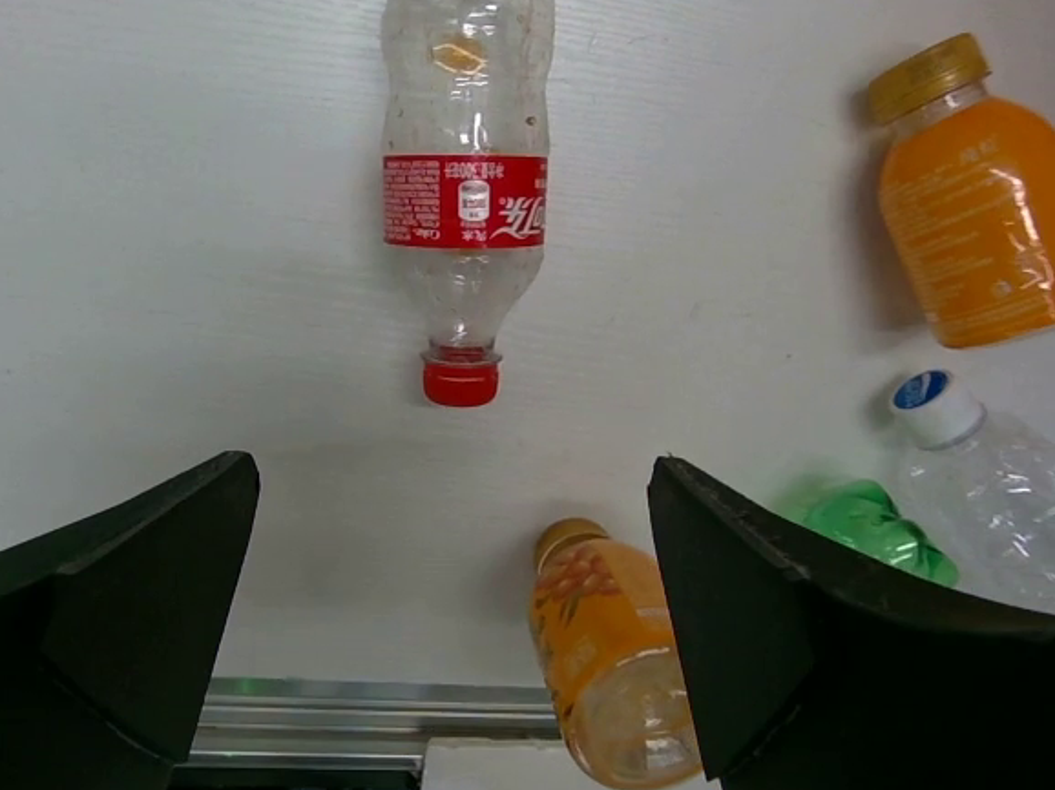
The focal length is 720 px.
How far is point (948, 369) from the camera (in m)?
0.345
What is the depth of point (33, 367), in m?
0.293
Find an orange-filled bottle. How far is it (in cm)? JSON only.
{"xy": [973, 190], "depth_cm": 26.6}
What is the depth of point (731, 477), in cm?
34.6
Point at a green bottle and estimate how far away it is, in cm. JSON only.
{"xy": [856, 515], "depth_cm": 31.0}
